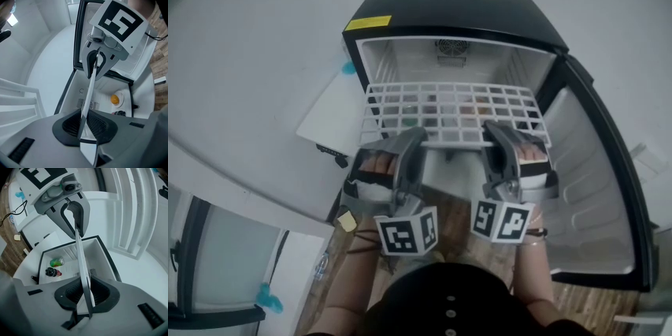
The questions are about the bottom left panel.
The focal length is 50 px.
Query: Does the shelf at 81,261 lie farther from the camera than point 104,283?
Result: Yes
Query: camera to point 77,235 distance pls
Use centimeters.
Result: About 12.4 cm
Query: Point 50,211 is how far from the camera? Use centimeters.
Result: About 7.7 cm
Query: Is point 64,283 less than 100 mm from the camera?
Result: Yes
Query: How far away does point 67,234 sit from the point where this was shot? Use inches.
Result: About 4.8 in
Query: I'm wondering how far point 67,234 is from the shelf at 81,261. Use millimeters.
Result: About 80 mm
